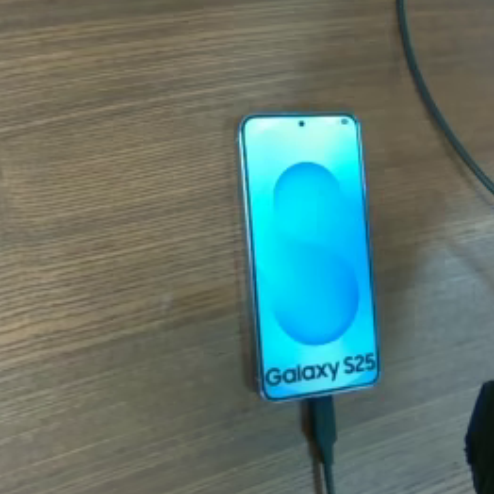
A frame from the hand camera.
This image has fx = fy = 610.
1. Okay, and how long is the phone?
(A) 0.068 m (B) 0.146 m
B
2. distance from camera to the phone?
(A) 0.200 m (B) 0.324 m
B
